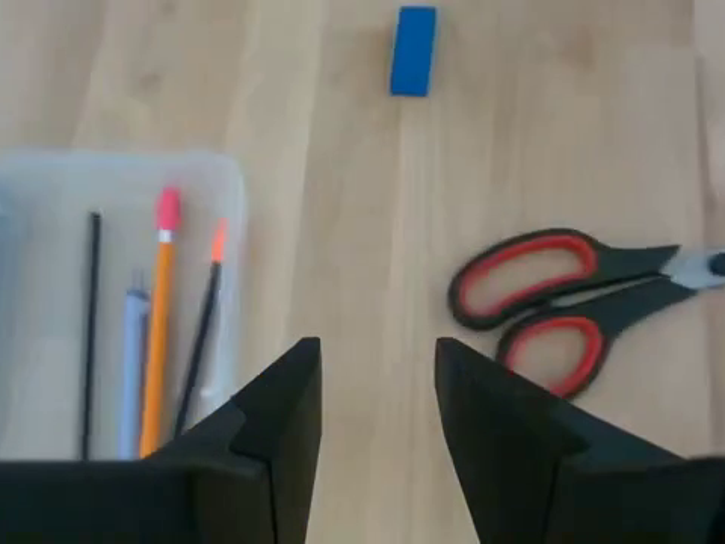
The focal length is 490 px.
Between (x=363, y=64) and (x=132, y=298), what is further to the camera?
(x=363, y=64)

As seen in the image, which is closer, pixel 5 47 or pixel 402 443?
pixel 402 443

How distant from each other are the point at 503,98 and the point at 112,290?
0.22 m

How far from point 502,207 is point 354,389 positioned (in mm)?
112

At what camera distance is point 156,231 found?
0.821 ft

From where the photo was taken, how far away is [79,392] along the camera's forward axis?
23.6 cm

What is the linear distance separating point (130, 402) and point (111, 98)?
0.579ft

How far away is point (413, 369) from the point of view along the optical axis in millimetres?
226

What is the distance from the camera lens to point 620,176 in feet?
0.78

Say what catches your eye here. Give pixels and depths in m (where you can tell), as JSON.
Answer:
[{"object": "clear box", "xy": [76, 302]}, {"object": "scissors", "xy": [604, 295], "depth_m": 0.218}]

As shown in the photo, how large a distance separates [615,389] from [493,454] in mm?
165

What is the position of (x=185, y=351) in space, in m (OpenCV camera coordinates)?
(-0.087, 0.039, 0.235)

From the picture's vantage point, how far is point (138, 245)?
250 mm

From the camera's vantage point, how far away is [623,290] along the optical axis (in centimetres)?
21.6

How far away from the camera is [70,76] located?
286 mm

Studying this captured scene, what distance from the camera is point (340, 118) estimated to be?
26.0cm

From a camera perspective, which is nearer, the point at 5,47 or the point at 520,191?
the point at 520,191

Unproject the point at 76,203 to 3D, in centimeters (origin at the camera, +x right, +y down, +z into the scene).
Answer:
(-15.4, -3.7, 25.4)
